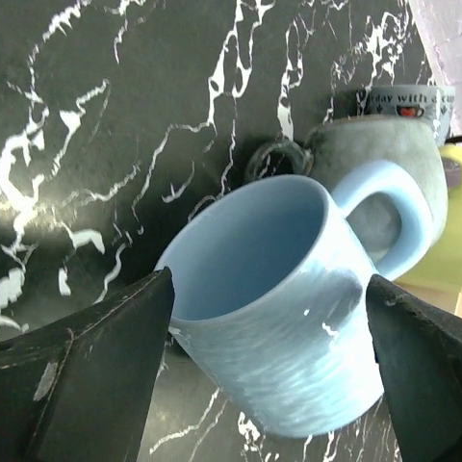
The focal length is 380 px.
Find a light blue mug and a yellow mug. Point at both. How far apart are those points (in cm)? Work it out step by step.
Light blue mug: pixel (279, 327), depth ≈ 12.4 cm
Yellow mug: pixel (461, 241), depth ≈ 25.5 cm
Offset in the image plane ≈ 12.9 cm
Depth offset = 25.5 − 12.4 = 13.1 cm
Straight-line distance = √(offset in the image plane² + depth offset²) = √(12.9² + 13.1²) = 18.4 cm
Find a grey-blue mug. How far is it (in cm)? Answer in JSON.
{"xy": [374, 167], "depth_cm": 16.9}
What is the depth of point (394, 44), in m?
0.373
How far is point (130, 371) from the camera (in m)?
0.105
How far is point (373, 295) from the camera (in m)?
0.133
